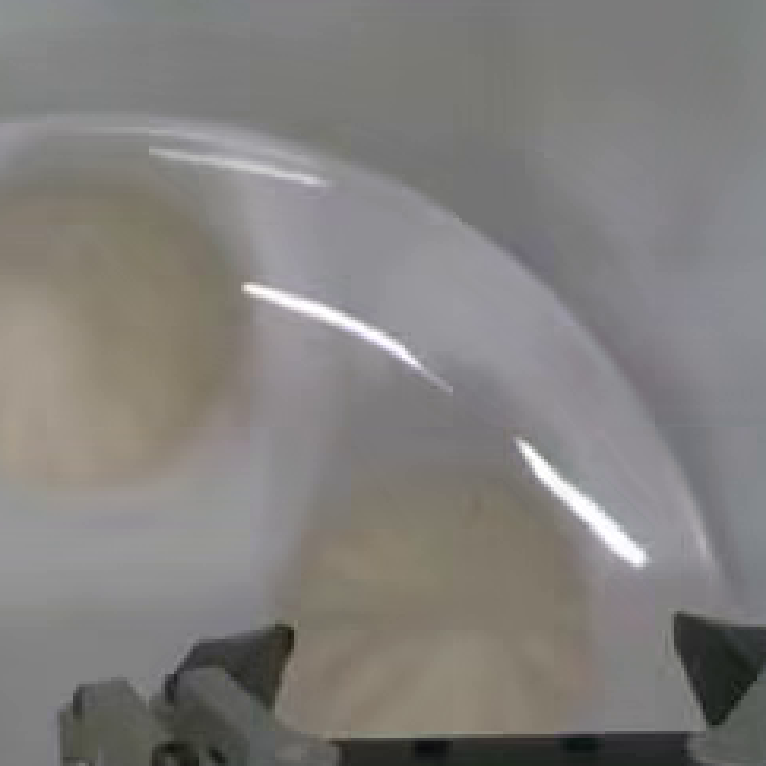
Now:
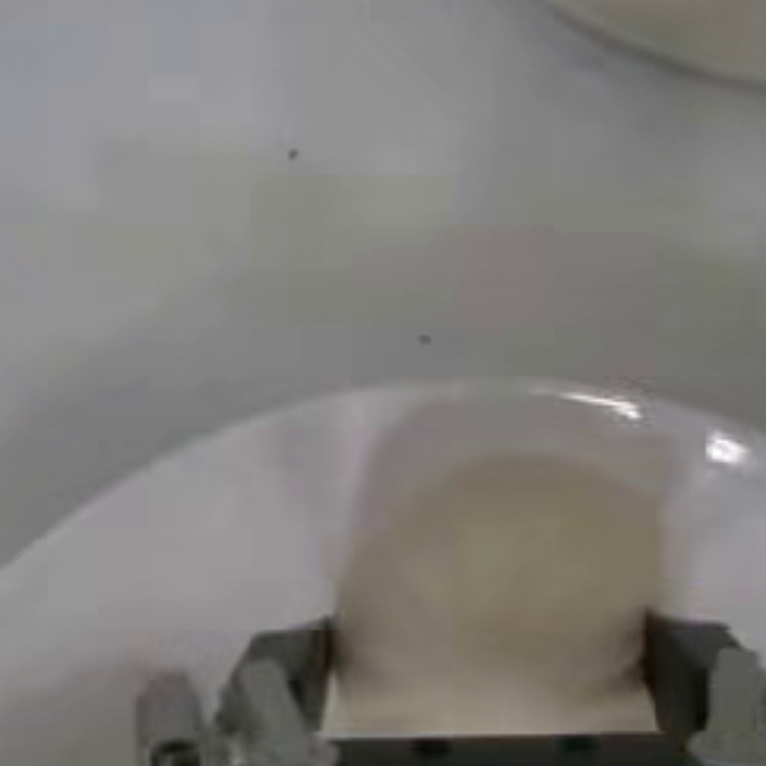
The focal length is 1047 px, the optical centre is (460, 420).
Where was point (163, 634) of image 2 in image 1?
out of view
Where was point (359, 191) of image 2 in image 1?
out of view
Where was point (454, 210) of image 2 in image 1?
[2, 24]
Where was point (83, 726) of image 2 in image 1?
out of view
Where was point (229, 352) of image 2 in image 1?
out of view
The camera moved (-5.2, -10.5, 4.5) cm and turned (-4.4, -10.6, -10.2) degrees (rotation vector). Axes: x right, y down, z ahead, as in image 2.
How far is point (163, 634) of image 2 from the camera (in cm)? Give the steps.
Match in image 1: out of view, so can't triangulate
Estimated depth ≈ 23.7 cm
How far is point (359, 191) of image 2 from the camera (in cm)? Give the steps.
Match in image 1: out of view, so can't triangulate
Estimated depth ≈ 27.2 cm
